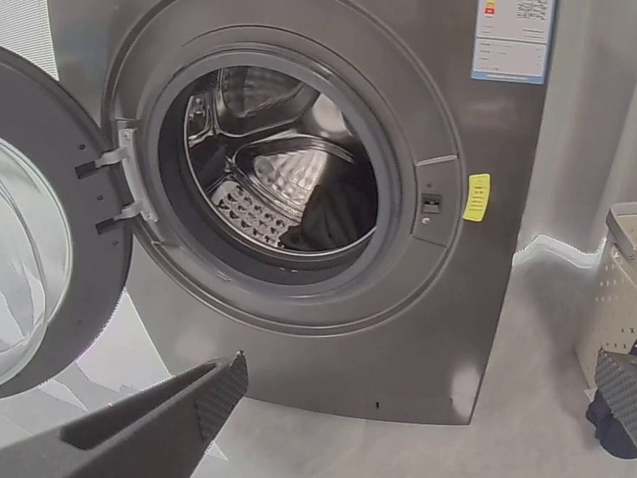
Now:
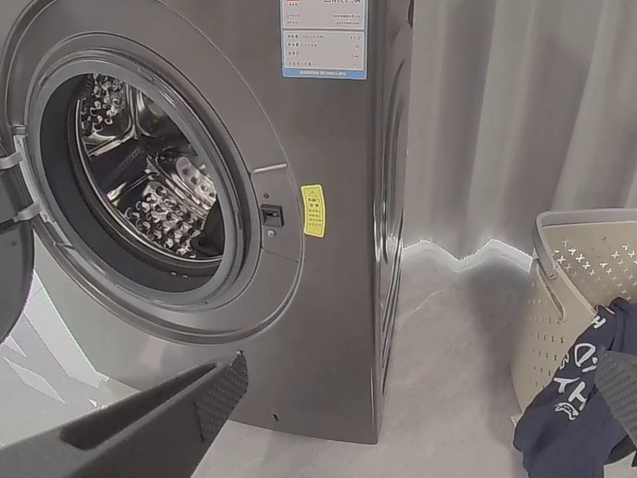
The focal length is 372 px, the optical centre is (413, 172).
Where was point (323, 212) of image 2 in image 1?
[485, 198]
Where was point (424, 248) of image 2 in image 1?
hidden
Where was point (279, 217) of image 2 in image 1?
[437, 205]
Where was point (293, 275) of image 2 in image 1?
[438, 260]
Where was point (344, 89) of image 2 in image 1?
[524, 91]
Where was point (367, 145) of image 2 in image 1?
[534, 140]
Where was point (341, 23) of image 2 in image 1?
[528, 37]
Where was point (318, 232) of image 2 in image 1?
[477, 217]
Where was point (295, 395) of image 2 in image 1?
[406, 379]
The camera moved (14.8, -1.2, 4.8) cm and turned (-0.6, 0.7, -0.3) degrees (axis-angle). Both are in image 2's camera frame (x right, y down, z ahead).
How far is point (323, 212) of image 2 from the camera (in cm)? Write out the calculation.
Same point in image 1: (485, 198)
Lens distortion: small
With the camera's turn undone = (485, 198) rotated by (0.6, -0.7, 0.3) degrees = (480, 194)
Disparity in x = 480 - 323 = 157 px
Pixels from centre = 480 - 413 = 67 px
Depth = (focal length * move right - pixels from centre * move ahead) / disparity = (372 * 14.8 - 67 * 4.8) / 157 = (5505.6 - 321.6) / 157 = 5184 / 157 = 33.0 cm
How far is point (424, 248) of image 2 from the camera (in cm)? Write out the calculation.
Same point in image 1: hidden, so can't triangulate
Depth by eye ~ 104.2 cm
